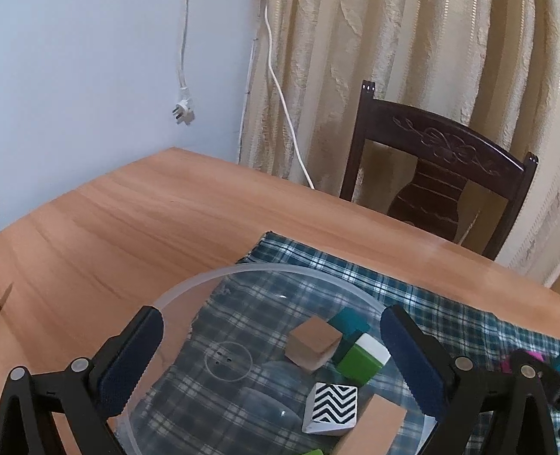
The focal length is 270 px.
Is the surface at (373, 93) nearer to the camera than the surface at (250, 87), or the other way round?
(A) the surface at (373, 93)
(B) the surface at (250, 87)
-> (A)
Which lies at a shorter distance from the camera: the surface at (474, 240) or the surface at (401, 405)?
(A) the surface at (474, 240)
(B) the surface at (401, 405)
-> (B)
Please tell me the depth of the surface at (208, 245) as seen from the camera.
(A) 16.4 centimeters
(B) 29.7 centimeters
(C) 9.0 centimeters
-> (B)
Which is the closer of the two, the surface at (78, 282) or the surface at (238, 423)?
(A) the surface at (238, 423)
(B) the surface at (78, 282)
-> (A)
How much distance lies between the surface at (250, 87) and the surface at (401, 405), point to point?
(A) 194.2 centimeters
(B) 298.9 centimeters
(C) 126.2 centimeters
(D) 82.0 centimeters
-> (D)
